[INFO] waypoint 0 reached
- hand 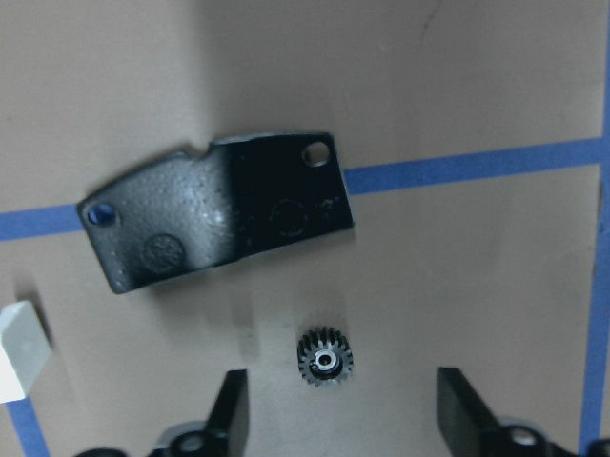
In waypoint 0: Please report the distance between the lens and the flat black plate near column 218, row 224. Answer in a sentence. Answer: The flat black plate near column 218, row 224 is at a depth of 163 mm.
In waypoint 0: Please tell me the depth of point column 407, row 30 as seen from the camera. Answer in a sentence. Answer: The camera is separated from point column 407, row 30 by 160 mm.
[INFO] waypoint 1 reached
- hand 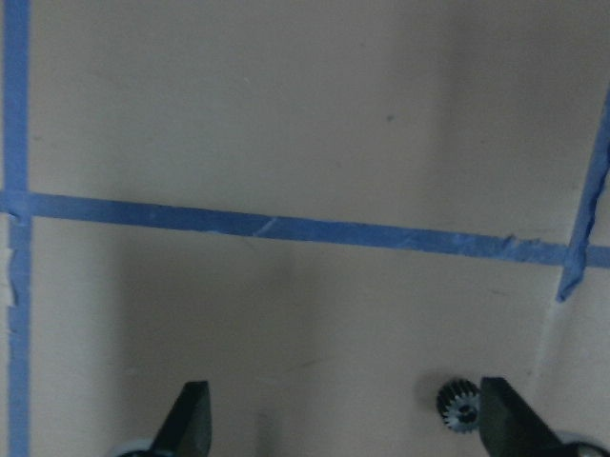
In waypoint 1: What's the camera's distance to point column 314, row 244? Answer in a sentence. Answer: From the lens, point column 314, row 244 is about 187 mm away.
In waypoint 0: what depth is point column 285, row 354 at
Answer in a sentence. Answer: From the look of it, point column 285, row 354 is 193 mm from the camera.
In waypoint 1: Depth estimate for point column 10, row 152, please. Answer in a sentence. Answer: The camera sees point column 10, row 152 at a depth of 175 mm.
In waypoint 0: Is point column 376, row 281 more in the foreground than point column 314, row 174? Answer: No.
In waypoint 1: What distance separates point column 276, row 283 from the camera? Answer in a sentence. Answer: Point column 276, row 283 has a depth from the camera of 191 mm.
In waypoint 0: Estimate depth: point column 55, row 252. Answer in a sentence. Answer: The camera's distance to point column 55, row 252 comes out to 170 mm.
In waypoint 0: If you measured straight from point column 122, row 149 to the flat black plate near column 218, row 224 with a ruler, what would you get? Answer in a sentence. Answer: Point column 122, row 149 and the flat black plate near column 218, row 224 sit about 45 mm from each other.
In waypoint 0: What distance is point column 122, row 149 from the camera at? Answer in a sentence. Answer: Seen from the camera, point column 122, row 149 lies at a depth of 163 mm.
